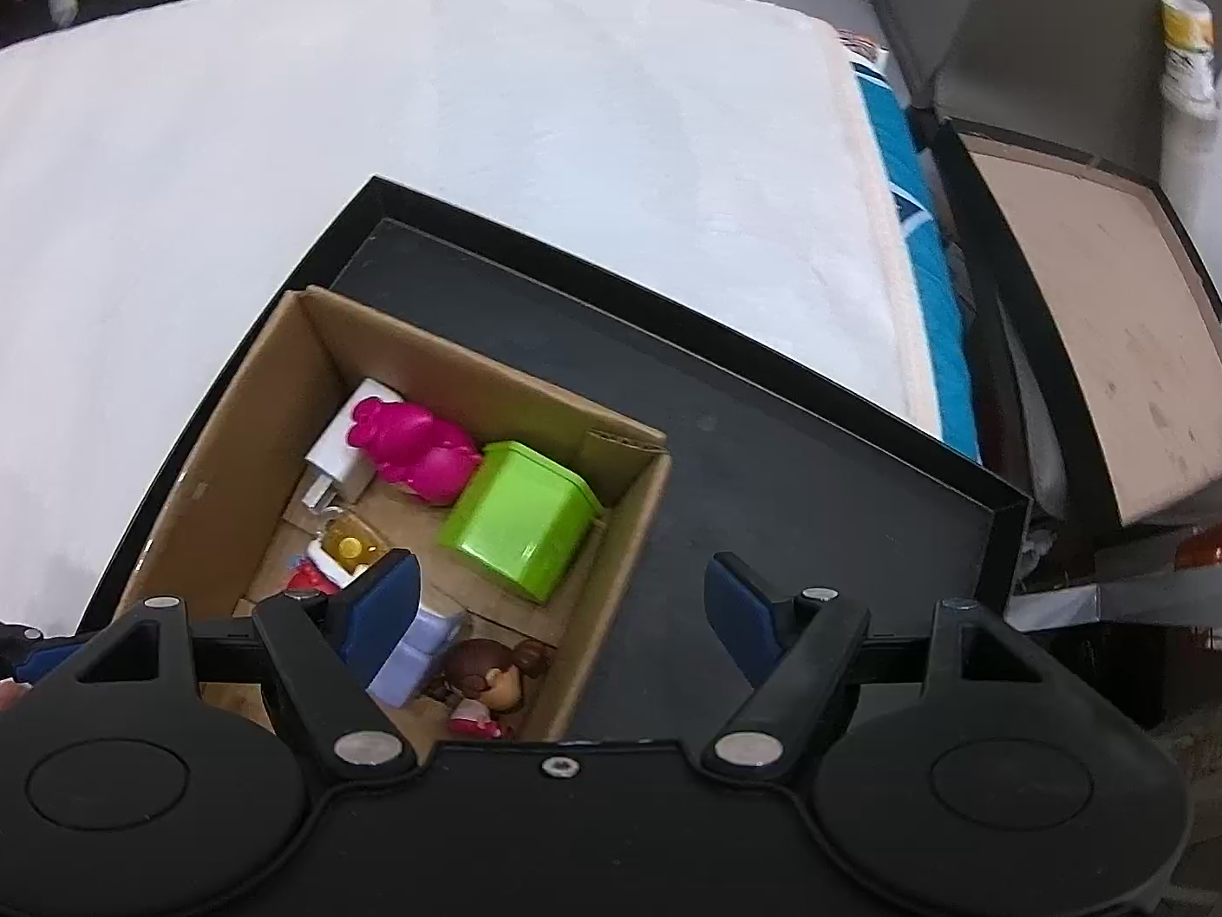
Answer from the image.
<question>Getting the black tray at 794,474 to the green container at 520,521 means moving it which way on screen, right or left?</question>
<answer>left</answer>
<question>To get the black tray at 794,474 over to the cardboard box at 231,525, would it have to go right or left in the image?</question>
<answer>left</answer>
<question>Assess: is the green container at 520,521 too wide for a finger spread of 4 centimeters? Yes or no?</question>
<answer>yes</answer>
